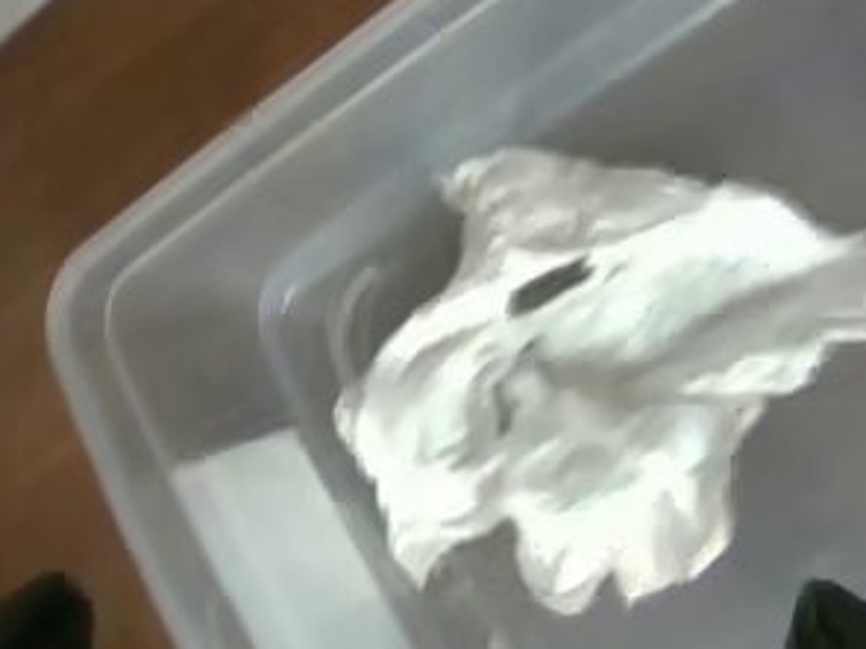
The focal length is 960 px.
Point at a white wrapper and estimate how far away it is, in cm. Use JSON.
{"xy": [653, 298], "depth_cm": 24.6}
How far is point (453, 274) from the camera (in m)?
0.295
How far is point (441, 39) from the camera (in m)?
0.207
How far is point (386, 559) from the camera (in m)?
0.285
